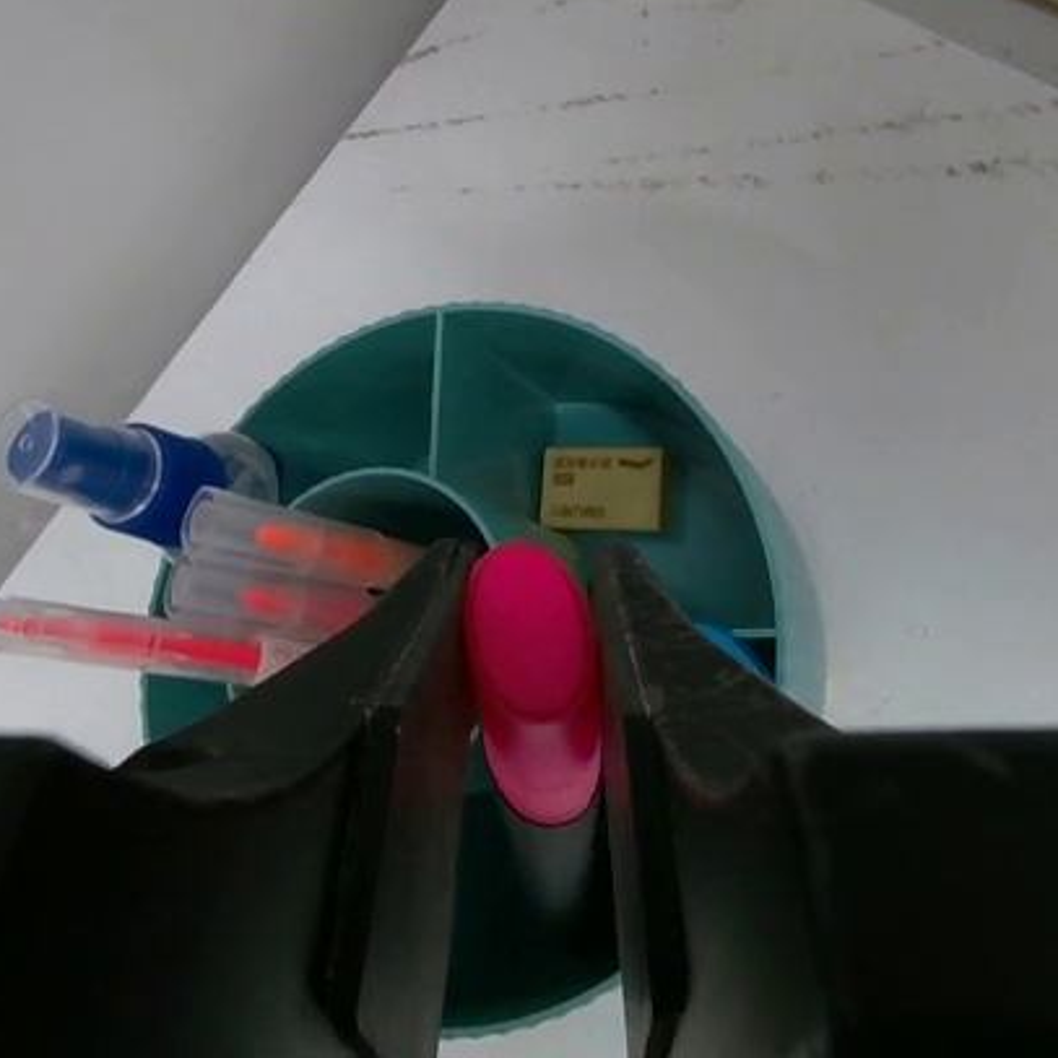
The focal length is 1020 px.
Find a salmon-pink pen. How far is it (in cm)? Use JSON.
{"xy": [27, 627], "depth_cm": 17.0}
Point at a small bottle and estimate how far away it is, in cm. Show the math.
Location: (136, 474)
Edges: (124, 532), (141, 424)
Size in pixels = √((141 − 124)² + (532 − 424)²) = 109 px
True size ≈ 2.1 cm
Distance = focal length × true size / size in pixels = 1020 × 2.1 / 109 = 19.7 cm
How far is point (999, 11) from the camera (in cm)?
30.6
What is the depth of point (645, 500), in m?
0.259
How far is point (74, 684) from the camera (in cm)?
36.1
